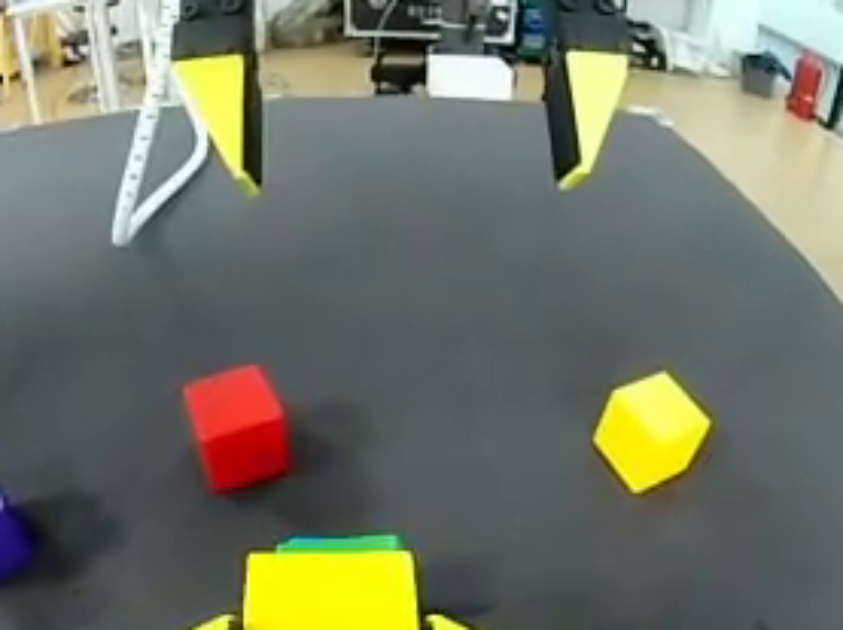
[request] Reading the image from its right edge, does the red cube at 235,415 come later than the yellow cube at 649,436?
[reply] yes
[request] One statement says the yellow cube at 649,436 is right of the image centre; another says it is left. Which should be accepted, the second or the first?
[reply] the first
